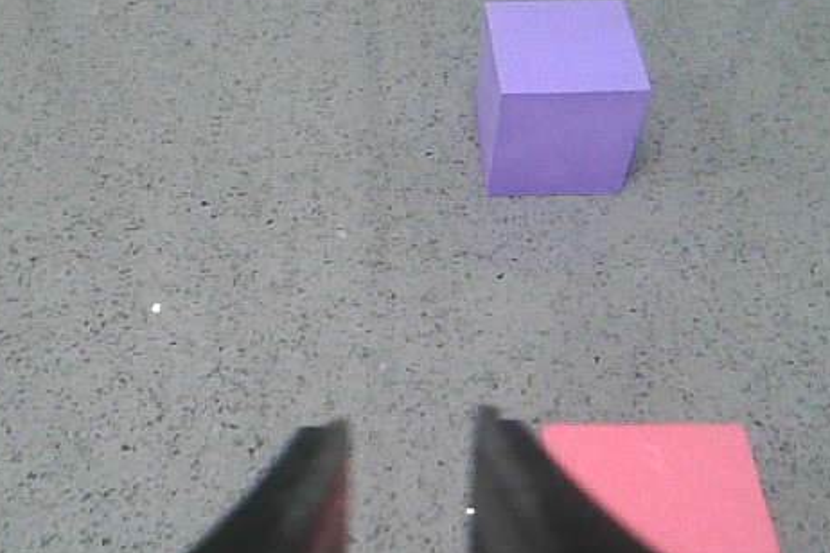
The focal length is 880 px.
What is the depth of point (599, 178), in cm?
39.2
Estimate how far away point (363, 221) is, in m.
0.39
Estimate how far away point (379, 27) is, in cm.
47.6
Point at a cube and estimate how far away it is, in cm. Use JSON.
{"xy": [563, 83], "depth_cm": 35.6}
